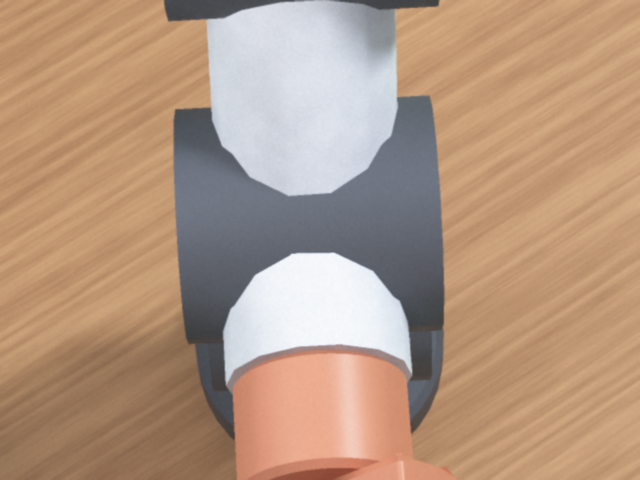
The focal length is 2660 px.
For the spot at pixel x=353, y=414 and the spot at pixel x=196, y=97, which is farther from the camera?
=> the spot at pixel x=196, y=97
please estimate depth for the spot at pixel x=524, y=134
=> 1.40 meters
I want to know how far the spot at pixel x=449, y=195 is from the camera.
=> 1.39 meters
Say whether the spot at pixel x=365, y=296 sits closer to the lens than the spot at pixel x=108, y=217 does.
=> yes
How far away from the viewer does the spot at pixel x=436, y=379 sit?
=> 1.32 meters
